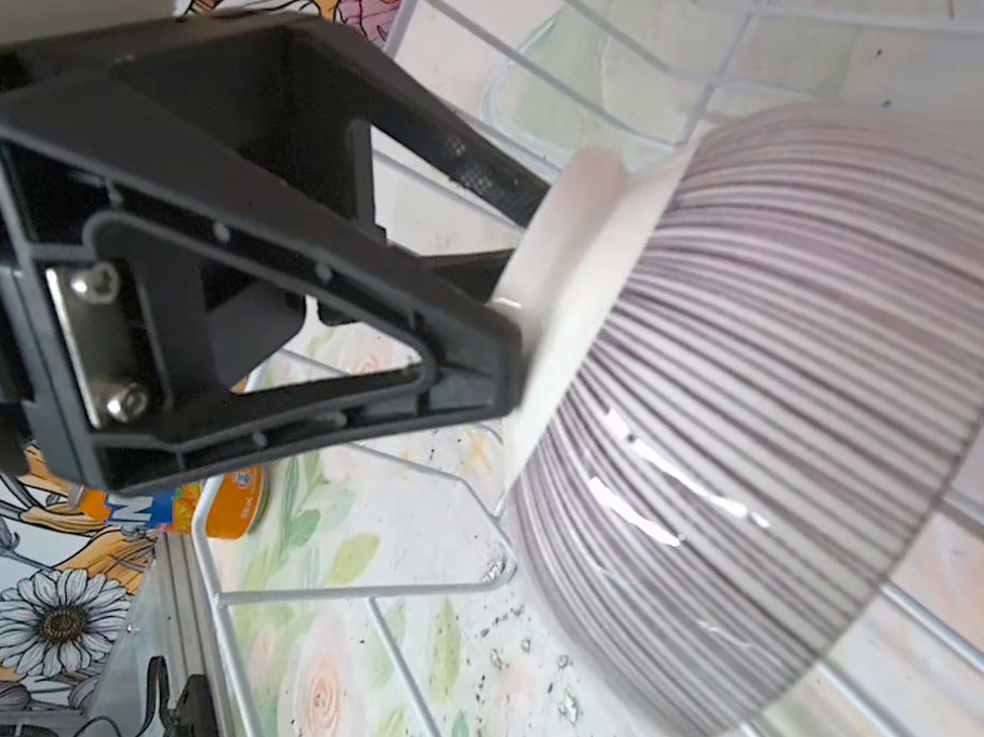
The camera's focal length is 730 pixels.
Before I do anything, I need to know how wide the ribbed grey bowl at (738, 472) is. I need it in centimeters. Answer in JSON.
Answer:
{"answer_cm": 4.6}
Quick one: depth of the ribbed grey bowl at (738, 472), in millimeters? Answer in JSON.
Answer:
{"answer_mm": 89}
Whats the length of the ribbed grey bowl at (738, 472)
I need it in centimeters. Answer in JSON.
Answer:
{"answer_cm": 8.7}
